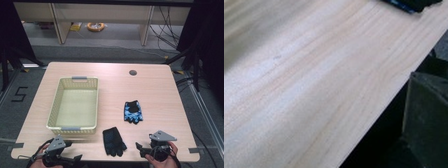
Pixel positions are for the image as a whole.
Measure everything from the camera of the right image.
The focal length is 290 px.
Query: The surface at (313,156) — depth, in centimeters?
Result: 13.1 centimeters
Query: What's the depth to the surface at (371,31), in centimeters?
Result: 18.2 centimeters
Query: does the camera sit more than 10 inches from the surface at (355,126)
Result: no
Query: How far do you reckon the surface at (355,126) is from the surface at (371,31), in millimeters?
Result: 65 millimeters
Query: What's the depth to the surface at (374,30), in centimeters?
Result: 18.3 centimeters
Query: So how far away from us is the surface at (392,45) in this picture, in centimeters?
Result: 18.2 centimeters
